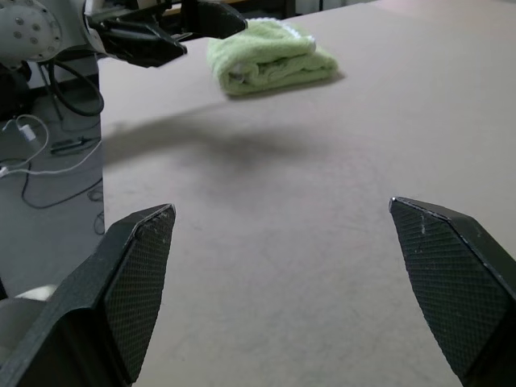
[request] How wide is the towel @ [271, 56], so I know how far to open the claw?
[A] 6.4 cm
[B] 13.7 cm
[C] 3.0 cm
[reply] [B]
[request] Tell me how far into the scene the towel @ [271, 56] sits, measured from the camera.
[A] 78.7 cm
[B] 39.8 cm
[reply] [B]
